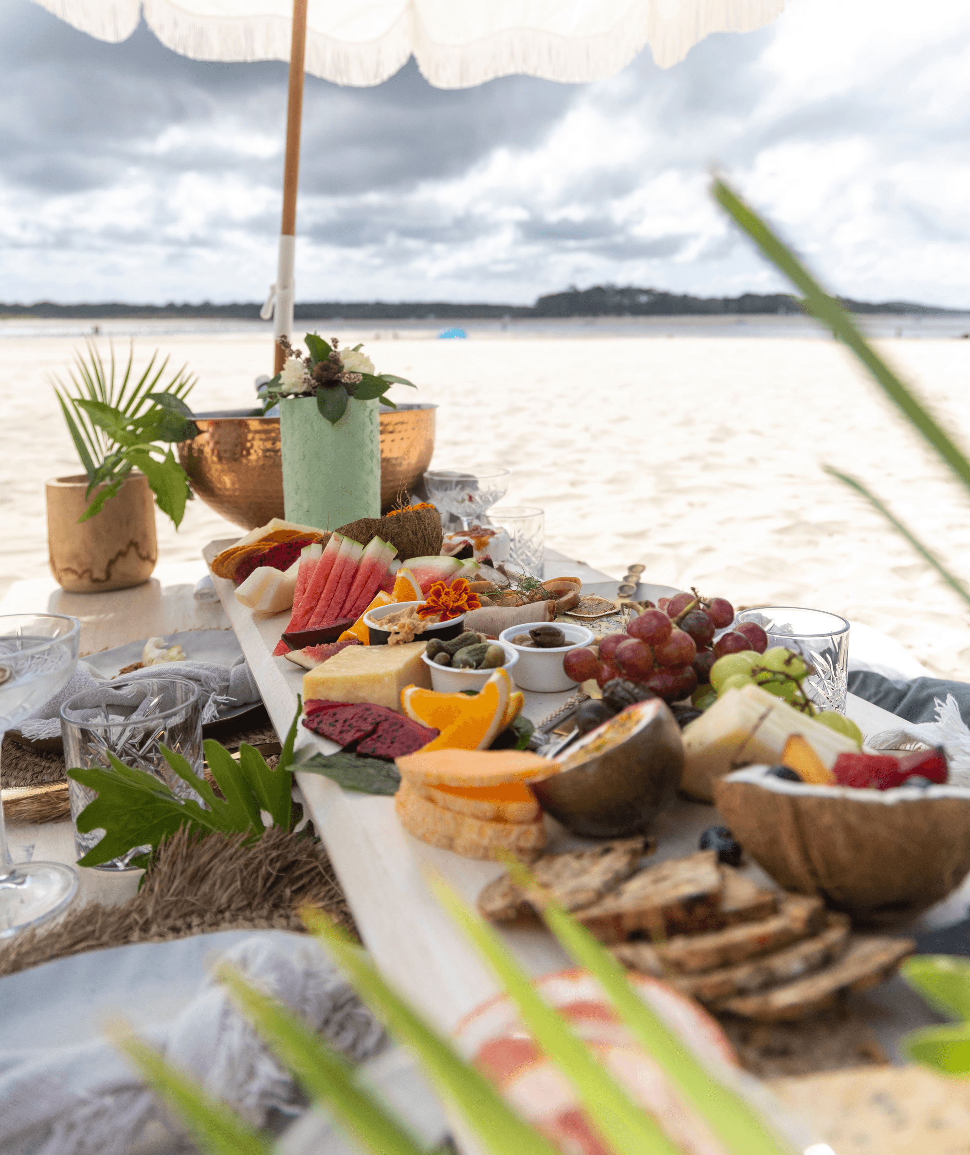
1. The grape bunch at x=666, y=648 is how far from the camera?
Approx. 730 mm
2. The toasted bread slice at x=727, y=940 further away than the rockmelon slice at x=473, y=767? Return a boolean.
False
3. How far does the copper ice bucket lie from the point of view of this shot?
Approx. 1338 mm
4. Depth-wise, which is further back, pixel x=406, y=925 or the green foliage sprig at x=169, y=812?
The green foliage sprig at x=169, y=812
5. How far away does pixel x=10, y=701 sit from the point where this was shot?
Approx. 680 mm
6. Tell me if pixel x=621, y=12 is beyond 2000 mm from the camera. Return a boolean.
False
7. The green foliage sprig at x=169, y=812 from the rockmelon slice at x=473, y=767, distance?
Approx. 264 mm
